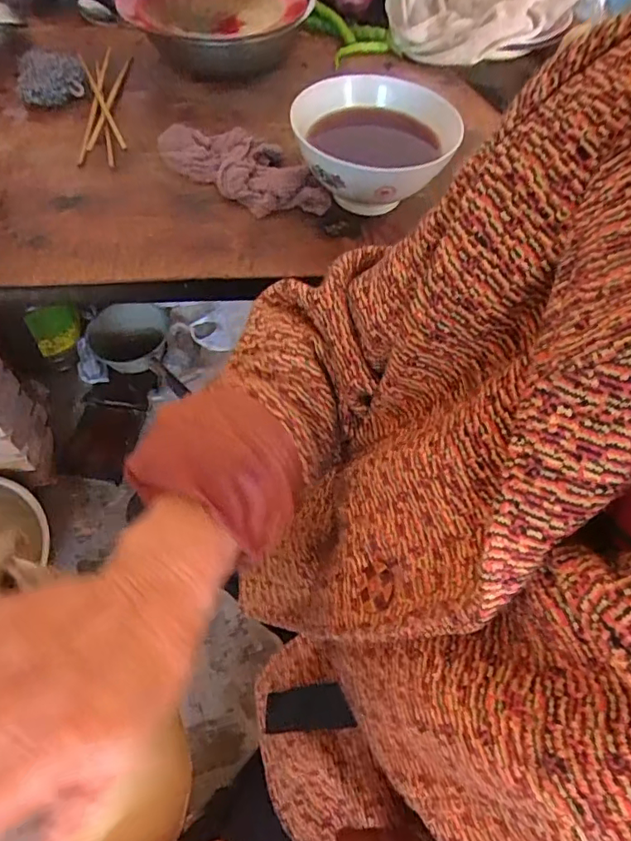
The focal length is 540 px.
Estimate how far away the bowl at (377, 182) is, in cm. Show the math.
Edge pixels: (290, 127), (464, 127)
True span ≈ 18.7 cm
Span in the image = 464 - 290 = 174 px
Distance = focal length * true span / span in the image = 540 * 18.7 / 174 = 58.0 cm
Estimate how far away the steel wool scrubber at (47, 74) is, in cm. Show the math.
Edge pixels: (16, 79), (84, 79)
True span ≈ 8.5 cm
Span in the image = 84 - 16 = 68 px
Distance = focal length * true span / span in the image = 540 * 8.5 / 68 = 67.5 cm
